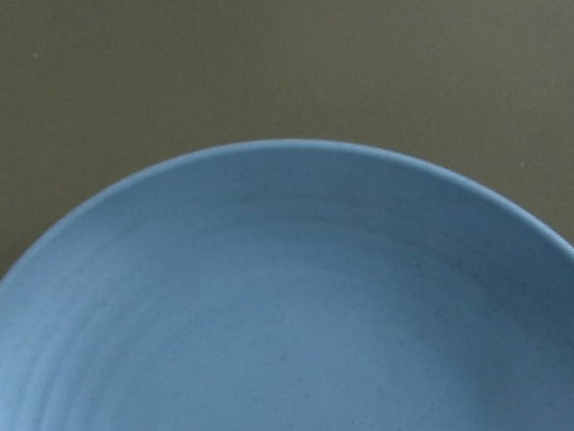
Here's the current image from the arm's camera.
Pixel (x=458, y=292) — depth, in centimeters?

Approximately 17.7 cm.

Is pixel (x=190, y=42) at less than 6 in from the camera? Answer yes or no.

no

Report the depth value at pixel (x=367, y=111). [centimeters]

The camera is 19.1 cm from pixel (x=367, y=111).

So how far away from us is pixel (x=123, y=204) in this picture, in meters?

Estimated at 0.175 m.

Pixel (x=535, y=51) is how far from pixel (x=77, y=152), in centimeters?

About 15.5 cm.

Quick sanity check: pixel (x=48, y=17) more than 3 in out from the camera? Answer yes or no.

yes

